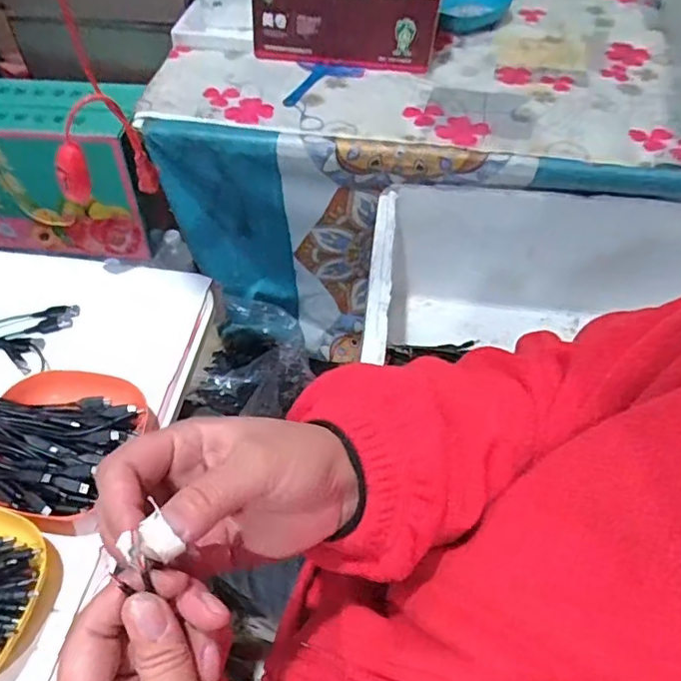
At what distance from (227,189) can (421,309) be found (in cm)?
35.0

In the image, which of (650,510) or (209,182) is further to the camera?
(209,182)

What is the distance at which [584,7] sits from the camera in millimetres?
1008

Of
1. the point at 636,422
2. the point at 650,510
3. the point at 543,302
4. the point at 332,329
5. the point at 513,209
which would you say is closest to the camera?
the point at 650,510

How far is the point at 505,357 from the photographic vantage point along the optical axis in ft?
1.259

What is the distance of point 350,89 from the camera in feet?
2.717

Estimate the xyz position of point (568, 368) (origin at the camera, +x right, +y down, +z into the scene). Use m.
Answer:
(0.136, 0.020, 0.357)

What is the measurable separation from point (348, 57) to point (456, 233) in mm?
287

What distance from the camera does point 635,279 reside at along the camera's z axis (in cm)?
86.0

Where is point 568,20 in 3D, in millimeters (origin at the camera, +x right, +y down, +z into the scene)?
(338, -473, 974)

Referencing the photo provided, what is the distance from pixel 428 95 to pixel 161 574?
2.481 feet

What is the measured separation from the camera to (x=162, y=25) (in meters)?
0.908

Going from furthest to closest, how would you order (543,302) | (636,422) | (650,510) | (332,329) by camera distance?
(332,329), (543,302), (636,422), (650,510)

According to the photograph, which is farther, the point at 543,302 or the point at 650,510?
the point at 543,302

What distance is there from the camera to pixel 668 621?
0.644 ft

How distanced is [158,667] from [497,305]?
0.821m

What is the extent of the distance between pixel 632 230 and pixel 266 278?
0.540 meters

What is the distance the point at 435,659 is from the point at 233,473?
0.136m

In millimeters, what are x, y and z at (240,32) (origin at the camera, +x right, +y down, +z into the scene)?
(-151, -436, 876)

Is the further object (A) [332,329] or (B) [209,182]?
(A) [332,329]

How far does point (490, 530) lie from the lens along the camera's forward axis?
0.294 m

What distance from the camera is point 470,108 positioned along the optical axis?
0.796m

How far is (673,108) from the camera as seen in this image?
0.819 metres
